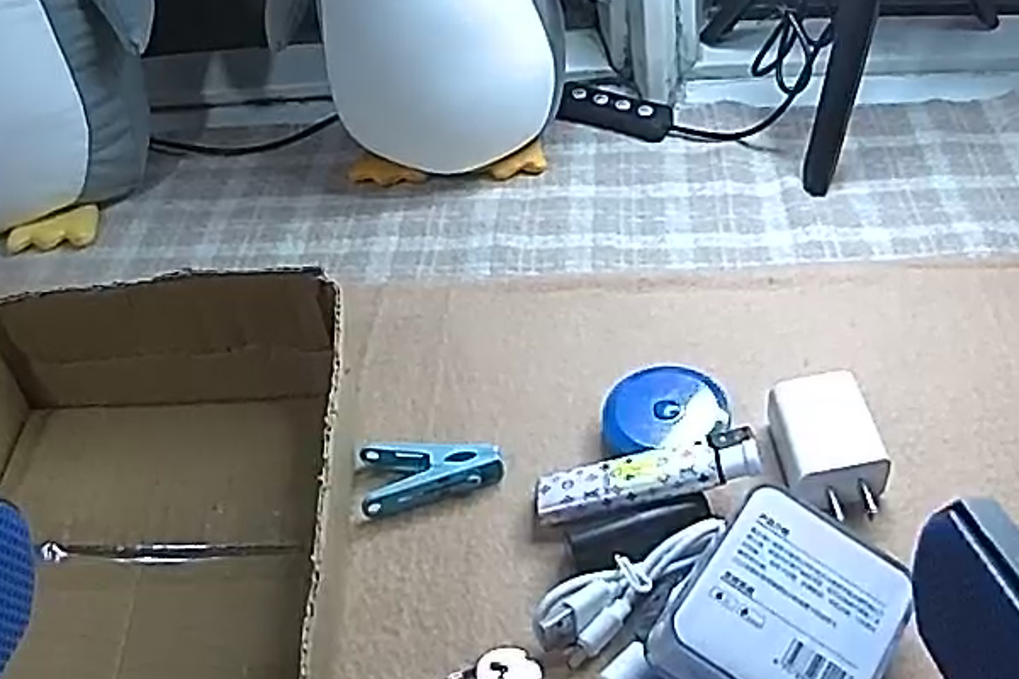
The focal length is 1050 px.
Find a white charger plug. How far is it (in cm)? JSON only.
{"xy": [827, 442], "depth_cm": 35.5}
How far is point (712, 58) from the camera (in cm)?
60.1
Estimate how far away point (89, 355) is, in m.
0.428
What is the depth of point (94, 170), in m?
0.561
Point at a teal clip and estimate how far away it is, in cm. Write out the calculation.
Location: (428, 474)
Edges: (376, 480), (500, 480)
Apparent size = 500 − 376 = 124 px
Actual size ≈ 4.8 cm
Distance from the camera = focal length × actual size / apparent size = 1050 × 4.8 / 124 = 40.6 cm
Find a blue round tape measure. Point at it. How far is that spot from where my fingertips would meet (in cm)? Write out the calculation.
Where the fingertips would meet: pixel (478, 486), depth ≈ 12.9 cm
Blue round tape measure: pixel (654, 409), depth ≈ 39.3 cm
Ahead = object depth − fingertip depth = 39.3 − 12.9 = 26.4 cm
Right of the fingertips ≈ 7.0 cm
Down from the fingertips ≈ 4.5 cm
Total distance = √(ahead² + right² + down²) = √(26.4² + 7.0² + 4.5²) = 27.7 cm
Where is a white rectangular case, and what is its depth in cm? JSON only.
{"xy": [790, 618], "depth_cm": 28.9}
